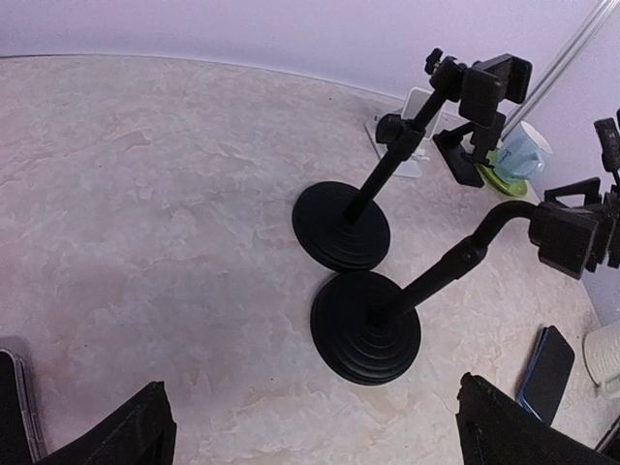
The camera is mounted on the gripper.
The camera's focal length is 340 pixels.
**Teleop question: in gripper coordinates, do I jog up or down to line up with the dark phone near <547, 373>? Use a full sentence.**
In the gripper frame, pointing straight at the dark phone near <547, 373> requires the gripper to move down.

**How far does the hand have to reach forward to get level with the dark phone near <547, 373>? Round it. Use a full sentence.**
In the pointing direction, the distance still to close between the jaws and the dark phone near <547, 373> is 6 in.

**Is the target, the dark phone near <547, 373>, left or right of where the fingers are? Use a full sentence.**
For alignment with the dark phone near <547, 373>, the direction of travel is right.

